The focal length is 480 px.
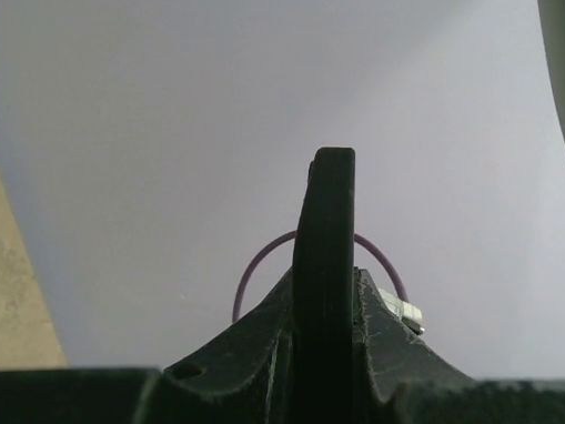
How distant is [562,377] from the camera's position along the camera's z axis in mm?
796

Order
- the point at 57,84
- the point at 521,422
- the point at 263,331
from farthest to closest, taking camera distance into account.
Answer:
the point at 57,84 > the point at 263,331 > the point at 521,422

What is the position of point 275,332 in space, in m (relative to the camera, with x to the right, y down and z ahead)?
(-0.001, 0.023, 0.094)

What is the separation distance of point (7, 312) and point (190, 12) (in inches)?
19.23

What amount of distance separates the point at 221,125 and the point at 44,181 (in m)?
0.27

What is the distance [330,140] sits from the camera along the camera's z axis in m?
0.78

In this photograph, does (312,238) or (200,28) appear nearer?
(312,238)

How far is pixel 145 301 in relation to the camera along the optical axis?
772 mm

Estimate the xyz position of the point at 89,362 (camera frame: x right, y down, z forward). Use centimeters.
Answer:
(-28.3, 22.4, 76.7)

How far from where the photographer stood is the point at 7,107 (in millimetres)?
752

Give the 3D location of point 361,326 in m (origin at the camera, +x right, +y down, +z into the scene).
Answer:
(0.016, 0.023, 0.094)

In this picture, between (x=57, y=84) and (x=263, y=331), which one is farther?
(x=57, y=84)

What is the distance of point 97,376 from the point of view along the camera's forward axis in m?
0.04

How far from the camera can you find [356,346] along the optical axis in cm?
8.6

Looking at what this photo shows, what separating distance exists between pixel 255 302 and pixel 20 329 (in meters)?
0.31

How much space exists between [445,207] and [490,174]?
103 mm

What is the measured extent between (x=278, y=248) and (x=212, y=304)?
0.440 ft

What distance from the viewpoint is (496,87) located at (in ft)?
2.62

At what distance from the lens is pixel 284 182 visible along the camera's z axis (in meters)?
0.78

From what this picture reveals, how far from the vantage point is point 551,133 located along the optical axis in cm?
81.2

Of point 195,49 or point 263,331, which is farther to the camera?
point 195,49

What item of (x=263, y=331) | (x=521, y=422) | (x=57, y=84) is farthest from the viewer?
(x=57, y=84)

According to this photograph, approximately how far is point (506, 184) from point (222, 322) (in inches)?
21.29
